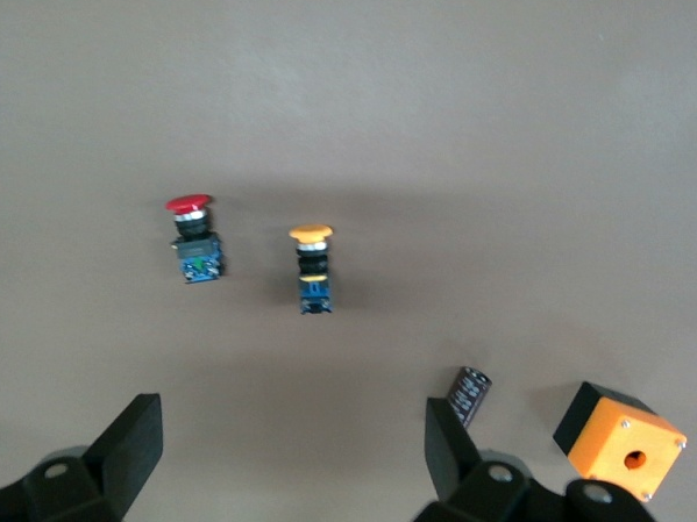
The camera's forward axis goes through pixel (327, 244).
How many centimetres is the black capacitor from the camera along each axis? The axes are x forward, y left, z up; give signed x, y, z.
(45.1, -14.4, -15.2)
